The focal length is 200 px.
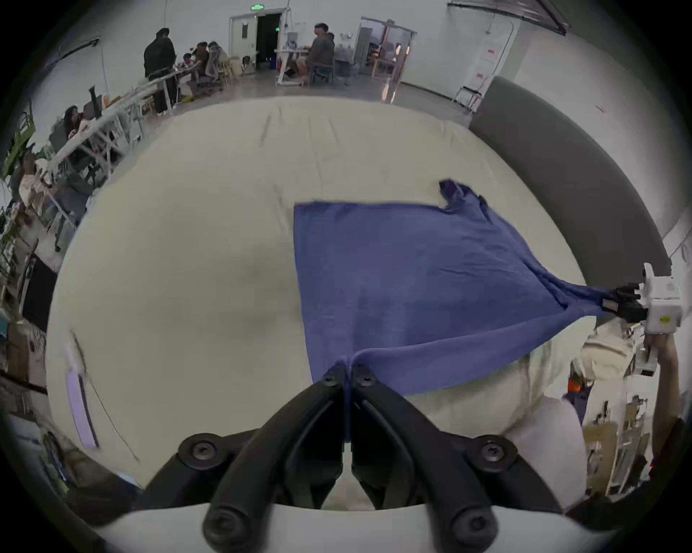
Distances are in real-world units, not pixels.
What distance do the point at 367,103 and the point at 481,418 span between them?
1.34 meters

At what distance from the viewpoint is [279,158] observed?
0.46 metres

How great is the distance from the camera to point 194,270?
283 millimetres

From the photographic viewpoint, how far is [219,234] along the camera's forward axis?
32.3 cm

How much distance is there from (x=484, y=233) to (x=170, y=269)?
66.0 centimetres

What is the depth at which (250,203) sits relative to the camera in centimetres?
36.8

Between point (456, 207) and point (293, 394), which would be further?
point (456, 207)

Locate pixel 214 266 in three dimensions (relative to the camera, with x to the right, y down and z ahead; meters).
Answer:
(-0.217, -0.017, 0.293)

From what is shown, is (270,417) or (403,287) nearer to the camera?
(270,417)

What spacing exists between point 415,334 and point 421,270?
115mm

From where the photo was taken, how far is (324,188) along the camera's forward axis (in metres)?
0.42

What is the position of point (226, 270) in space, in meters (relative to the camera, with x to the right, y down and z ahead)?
(-0.193, -0.010, 0.294)

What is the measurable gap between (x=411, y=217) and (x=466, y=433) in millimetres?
418

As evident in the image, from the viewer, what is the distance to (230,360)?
23.5 centimetres

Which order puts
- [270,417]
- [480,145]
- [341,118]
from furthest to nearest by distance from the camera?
[480,145], [341,118], [270,417]

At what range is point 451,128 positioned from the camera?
0.93 m

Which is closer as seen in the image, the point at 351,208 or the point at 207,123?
the point at 351,208

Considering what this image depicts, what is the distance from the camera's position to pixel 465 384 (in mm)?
257

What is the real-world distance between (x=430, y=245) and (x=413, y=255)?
0.05 meters

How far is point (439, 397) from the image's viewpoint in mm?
250

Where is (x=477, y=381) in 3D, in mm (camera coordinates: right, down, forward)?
(213, 170, 261)

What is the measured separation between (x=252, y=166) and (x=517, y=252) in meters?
0.70

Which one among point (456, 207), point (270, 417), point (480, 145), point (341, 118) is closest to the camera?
point (270, 417)
